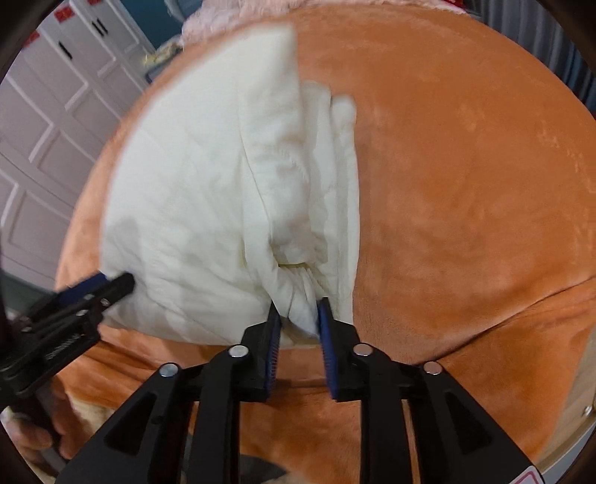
Where in the image do you see the orange blanket, and how far from the camera (in cm)? Write "not visible" for anything that's not in the picture.
(465, 185), 18.3 cm
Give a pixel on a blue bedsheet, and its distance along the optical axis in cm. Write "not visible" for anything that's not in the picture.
not visible
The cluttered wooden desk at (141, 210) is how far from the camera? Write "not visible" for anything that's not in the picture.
not visible
How much distance lies between pixel (352, 200) and pixel (413, 230), point to point?
6.7 cm.
Identify the one closer to the camera: pixel (370, 57) or pixel (367, 261).
Pixel (367, 261).
